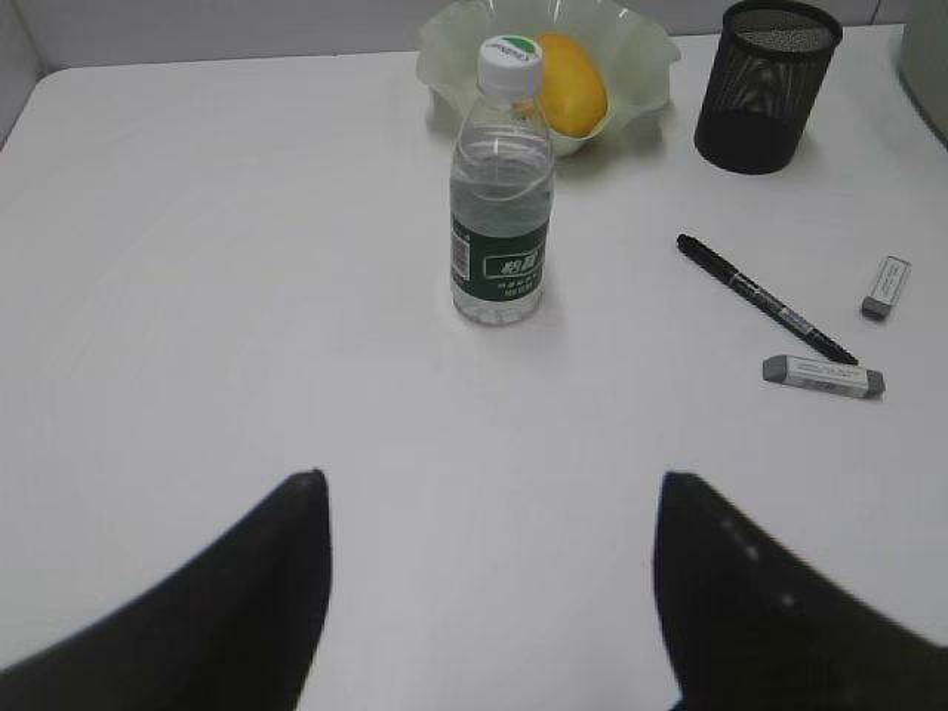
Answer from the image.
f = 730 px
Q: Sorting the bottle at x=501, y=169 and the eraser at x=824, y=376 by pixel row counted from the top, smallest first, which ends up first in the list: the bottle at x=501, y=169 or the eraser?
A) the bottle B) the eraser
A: A)
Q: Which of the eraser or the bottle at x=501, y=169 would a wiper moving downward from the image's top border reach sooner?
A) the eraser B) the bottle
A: B)
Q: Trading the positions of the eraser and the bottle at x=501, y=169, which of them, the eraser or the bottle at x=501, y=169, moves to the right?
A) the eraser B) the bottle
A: B)
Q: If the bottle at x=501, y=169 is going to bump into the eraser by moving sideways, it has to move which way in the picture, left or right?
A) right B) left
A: A)
